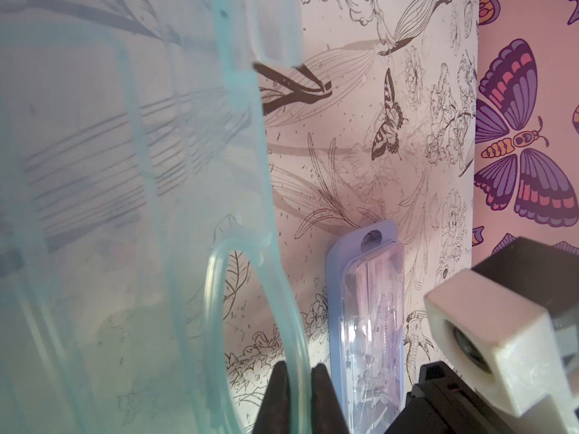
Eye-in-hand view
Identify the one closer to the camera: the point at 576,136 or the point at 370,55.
point at 370,55
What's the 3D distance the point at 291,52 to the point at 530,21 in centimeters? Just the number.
54.0
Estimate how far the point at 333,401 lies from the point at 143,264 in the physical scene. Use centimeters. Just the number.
10.2
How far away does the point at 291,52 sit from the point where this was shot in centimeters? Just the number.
18.7
